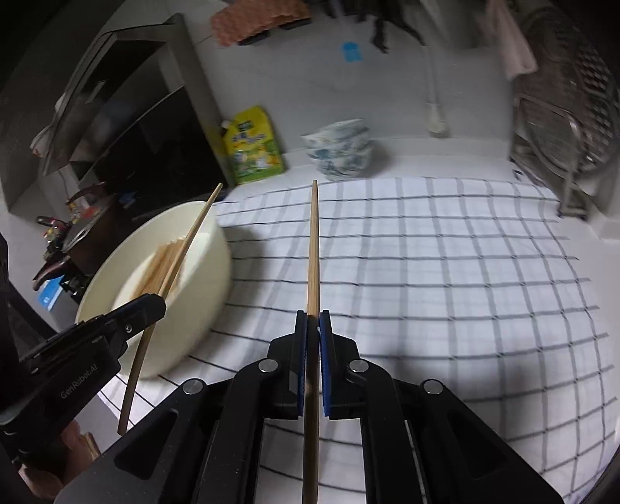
How far off is the bowl at pixel x=202, y=310 from the checked cloth at pixel x=446, y=271 (mm)? No need to be exact. Answer in JSON.
=> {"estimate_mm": 263}
How far off is point x=343, y=153 from point x=359, y=425 (mm)? No need to be exact. Answer in JSON.
=> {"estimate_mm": 372}
How far off is point x=382, y=259 from point x=345, y=182 (mm)? No need to be exact. Answer in JSON.
=> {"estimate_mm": 165}
How far off is point x=356, y=293 from point x=467, y=400 (mm)? No need to be exact. Answer in JSON.
=> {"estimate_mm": 154}
Tell me how far into the scene the bowl at pixel x=202, y=310 sits, measured from the camera. [mm] No need to be exact. Answer in JSON.
=> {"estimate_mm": 229}
Could you estimate how far the checked cloth at pixel x=446, y=271 is from the camera (mm)? No need to be exact. Answer in JSON.
=> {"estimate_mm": 227}
Seen from the camera, which is farther off, point x=345, y=182 or point x=356, y=293? Answer in JSON.
=> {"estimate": "point x=345, y=182"}
How far into the scene is point x=495, y=383, counting from the camera (mm)? No need to be exact. Answer in JSON.
=> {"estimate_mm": 134}
